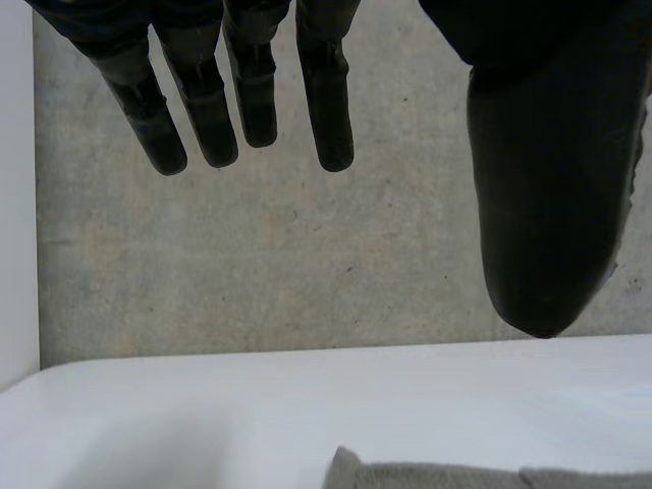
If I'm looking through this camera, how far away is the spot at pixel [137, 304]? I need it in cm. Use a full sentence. The distance between the lens and the spot at pixel [137, 304] is 46.8 centimeters.
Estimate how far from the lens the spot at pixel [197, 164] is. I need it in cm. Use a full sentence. Measured from the camera, the spot at pixel [197, 164] is 47.2 centimeters away.
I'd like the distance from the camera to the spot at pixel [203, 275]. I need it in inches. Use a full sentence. From where the picture was taken, the spot at pixel [203, 275] is about 18.8 inches away.
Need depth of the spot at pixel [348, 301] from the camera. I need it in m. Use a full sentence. The spot at pixel [348, 301] has a depth from the camera of 0.506 meters.
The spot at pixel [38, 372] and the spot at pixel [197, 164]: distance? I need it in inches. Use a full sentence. The estimated distance from the spot at pixel [197, 164] to the spot at pixel [38, 372] is 11.3 inches.
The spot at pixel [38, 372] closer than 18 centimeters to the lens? No
